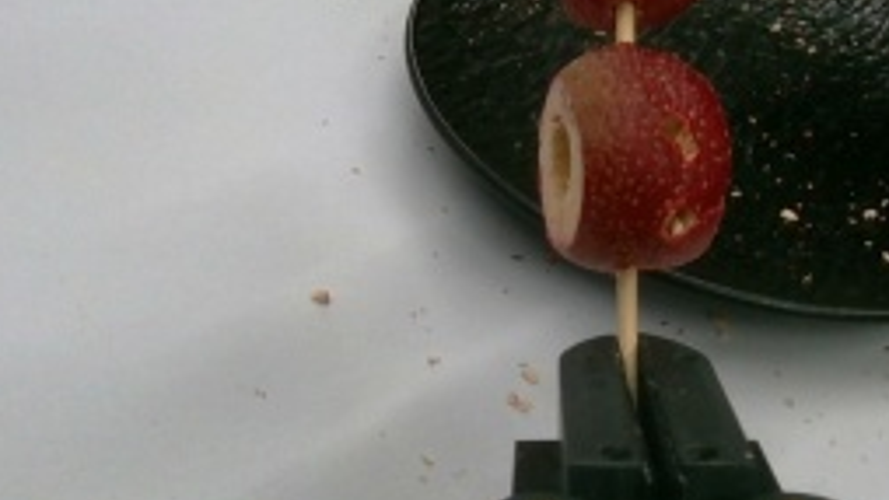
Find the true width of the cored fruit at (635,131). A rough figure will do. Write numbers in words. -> two centimetres
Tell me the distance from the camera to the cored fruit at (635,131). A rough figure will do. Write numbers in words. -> eight centimetres
